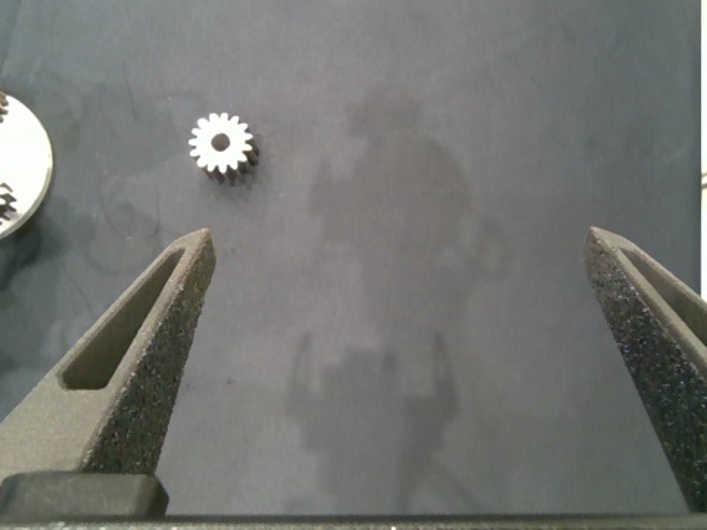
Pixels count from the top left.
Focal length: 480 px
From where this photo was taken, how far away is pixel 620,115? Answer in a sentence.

It's roughly 41.3 centimeters from the lens.

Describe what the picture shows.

An open gripper hovers over a dark grey surface with a small toothed gear on it, a pale round disc partly in view at the left edge, and soft shadows across the middle.

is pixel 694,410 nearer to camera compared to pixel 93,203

Yes.

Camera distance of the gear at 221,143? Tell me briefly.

Estimated at 38.5 centimeters.

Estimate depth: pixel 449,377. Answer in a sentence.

The camera is 38.0 centimeters from pixel 449,377.

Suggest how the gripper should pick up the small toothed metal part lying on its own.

Grip it gently by opposite sides.

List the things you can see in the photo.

A small metal gear, part of a round pale disc with toothed pieces on it, two gripper fingers and a dark surface are in view.

